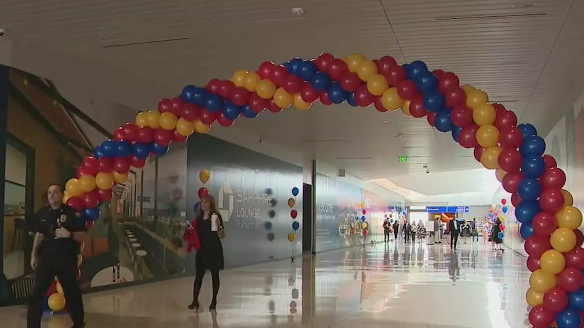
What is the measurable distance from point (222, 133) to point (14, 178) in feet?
20.6

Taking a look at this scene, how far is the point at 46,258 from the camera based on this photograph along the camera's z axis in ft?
17.3

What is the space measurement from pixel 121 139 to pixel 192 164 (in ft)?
18.5

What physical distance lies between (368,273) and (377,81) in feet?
25.4

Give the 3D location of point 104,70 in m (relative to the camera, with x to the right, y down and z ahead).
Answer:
(-2.78, -1.38, 8.85)

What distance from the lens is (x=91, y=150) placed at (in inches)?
347

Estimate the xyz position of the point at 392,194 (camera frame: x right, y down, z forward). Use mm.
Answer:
(6803, 2049, 40284)

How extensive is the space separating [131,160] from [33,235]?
2345mm

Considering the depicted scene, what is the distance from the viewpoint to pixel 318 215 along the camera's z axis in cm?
2130

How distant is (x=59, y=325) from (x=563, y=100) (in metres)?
8.88

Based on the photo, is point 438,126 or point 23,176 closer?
point 438,126

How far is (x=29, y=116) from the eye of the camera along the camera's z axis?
7754mm

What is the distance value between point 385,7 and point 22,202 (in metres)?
5.08

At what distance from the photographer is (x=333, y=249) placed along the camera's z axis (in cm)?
2345

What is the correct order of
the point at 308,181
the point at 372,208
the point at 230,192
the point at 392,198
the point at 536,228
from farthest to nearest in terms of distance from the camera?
the point at 392,198 > the point at 372,208 > the point at 308,181 > the point at 230,192 > the point at 536,228

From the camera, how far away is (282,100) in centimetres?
558

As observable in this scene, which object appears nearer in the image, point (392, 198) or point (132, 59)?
point (132, 59)

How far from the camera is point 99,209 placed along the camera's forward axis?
655 centimetres

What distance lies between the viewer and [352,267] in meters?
14.0

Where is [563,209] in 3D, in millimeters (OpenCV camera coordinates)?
(2066, 343, 4518)

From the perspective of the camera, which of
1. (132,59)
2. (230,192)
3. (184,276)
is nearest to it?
(132,59)

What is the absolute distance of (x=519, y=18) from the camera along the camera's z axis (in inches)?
254

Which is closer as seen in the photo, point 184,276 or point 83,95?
point 83,95
